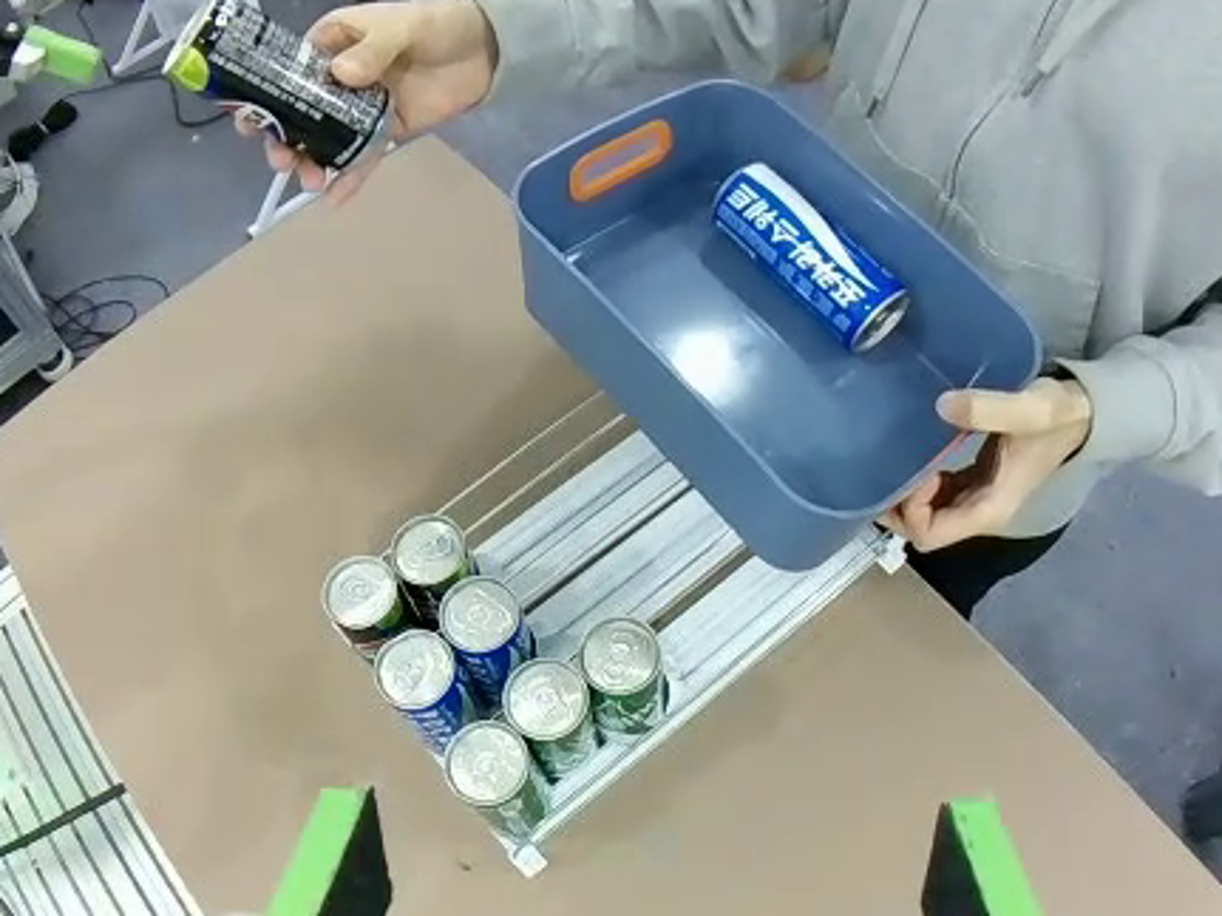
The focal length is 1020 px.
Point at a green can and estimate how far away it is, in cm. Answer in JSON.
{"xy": [622, 656], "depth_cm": 62.2}
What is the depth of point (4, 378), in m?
1.79
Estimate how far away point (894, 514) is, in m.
0.57
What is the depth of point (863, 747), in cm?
73.1
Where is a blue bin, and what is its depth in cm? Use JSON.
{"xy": [798, 435], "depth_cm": 61.6}
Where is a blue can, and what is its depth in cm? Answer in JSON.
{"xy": [766, 216], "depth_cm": 60.9}
